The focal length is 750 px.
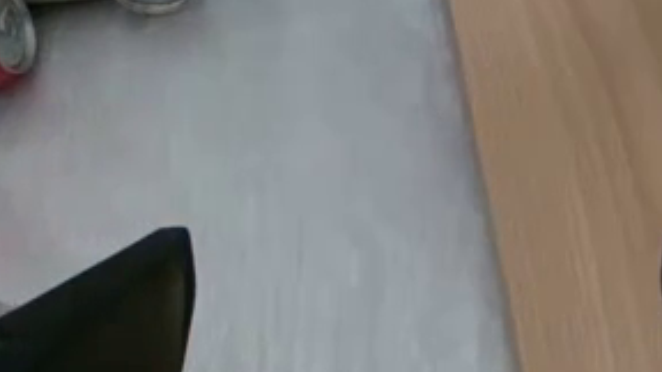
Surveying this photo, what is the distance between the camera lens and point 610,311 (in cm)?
29.4

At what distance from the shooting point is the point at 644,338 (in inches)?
11.31

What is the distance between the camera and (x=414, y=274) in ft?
1.201

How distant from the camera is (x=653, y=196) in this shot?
0.311m

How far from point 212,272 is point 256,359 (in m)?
0.052

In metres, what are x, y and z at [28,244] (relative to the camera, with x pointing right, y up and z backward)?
(-0.165, -0.032, -0.417)

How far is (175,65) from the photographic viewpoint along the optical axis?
0.455m

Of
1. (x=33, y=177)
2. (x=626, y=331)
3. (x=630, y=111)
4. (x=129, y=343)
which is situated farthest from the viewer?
(x=33, y=177)

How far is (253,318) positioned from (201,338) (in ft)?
0.091

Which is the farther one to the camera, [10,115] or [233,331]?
[10,115]

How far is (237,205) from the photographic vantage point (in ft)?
1.321

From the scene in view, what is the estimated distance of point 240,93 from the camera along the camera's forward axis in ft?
1.430

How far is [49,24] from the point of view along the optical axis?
49.0cm

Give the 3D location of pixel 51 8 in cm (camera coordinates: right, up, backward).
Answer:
(-18.4, 11.8, -49.7)

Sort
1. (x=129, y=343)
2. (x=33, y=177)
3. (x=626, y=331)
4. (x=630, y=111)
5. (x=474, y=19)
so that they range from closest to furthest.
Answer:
1. (x=129, y=343)
2. (x=626, y=331)
3. (x=630, y=111)
4. (x=474, y=19)
5. (x=33, y=177)

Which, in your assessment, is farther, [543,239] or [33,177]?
[33,177]

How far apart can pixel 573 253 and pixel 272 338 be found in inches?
5.83

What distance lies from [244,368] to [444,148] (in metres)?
0.150

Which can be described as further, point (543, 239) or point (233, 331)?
point (233, 331)

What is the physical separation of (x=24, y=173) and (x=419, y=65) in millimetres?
236

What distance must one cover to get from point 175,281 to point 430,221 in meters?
0.288

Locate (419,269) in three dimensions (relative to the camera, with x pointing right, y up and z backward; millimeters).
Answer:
(43, -41, -367)

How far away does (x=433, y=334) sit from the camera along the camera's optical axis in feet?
1.154
